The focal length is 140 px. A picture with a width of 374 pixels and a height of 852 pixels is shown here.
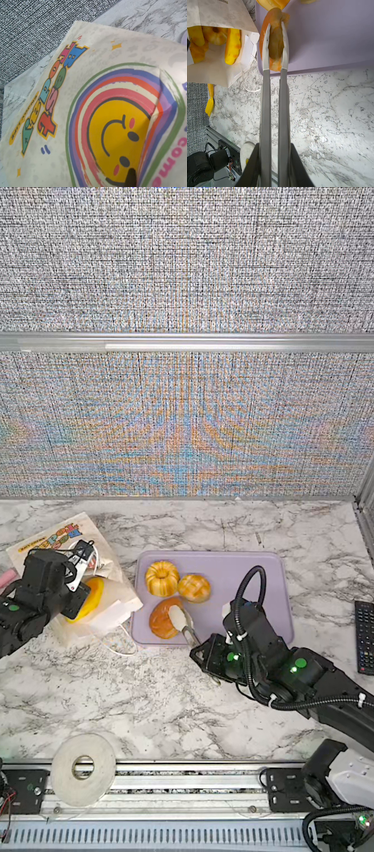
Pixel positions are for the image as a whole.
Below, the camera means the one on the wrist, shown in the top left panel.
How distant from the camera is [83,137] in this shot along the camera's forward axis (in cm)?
11.4

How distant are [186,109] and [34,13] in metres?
0.46

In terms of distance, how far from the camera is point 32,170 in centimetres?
15.1

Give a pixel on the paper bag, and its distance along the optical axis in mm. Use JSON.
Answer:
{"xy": [41, 174], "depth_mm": 140}

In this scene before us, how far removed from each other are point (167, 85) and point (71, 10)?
421mm

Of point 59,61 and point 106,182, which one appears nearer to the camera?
point 106,182

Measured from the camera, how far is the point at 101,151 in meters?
0.10

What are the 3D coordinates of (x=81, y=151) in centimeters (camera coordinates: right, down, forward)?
(-0.7, 4.1, 11.2)

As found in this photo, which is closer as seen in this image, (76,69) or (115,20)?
(76,69)

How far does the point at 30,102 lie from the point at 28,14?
0.30 metres

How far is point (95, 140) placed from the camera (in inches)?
4.14

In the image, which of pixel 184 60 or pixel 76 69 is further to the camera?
pixel 76 69

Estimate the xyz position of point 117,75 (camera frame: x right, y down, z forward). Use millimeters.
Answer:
(19, -13, 103)

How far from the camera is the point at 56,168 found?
0.423 ft

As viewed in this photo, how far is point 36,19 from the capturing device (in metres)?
0.44

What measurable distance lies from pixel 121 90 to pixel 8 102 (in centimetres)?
48.0

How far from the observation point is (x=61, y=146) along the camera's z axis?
0.430 ft

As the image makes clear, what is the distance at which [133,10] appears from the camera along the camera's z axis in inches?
12.69
